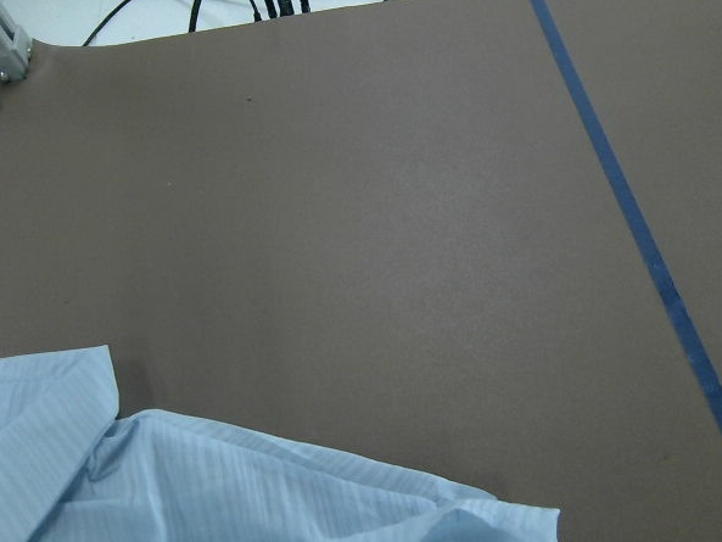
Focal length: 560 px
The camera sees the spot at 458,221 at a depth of 0.326 m.
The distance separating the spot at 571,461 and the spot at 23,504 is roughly 0.258 m.
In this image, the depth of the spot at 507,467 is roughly 0.259 m.
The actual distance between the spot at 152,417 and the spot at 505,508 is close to 0.173 m.
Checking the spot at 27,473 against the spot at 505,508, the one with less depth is the spot at 505,508.
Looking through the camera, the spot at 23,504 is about 0.265 m away.
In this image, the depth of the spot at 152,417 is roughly 0.281 m.
